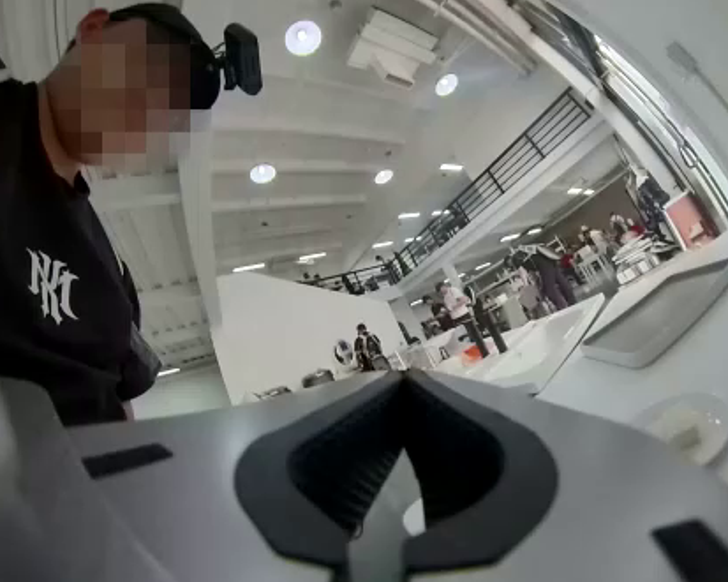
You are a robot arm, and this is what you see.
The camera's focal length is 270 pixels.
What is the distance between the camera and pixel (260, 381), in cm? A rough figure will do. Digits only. 417
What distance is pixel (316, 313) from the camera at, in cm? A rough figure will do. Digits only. 540
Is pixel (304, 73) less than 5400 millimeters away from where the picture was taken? Yes.
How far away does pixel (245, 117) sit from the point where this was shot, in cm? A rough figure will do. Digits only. 385
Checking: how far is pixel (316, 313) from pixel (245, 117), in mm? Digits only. 3847
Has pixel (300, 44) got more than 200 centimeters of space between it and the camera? Yes.
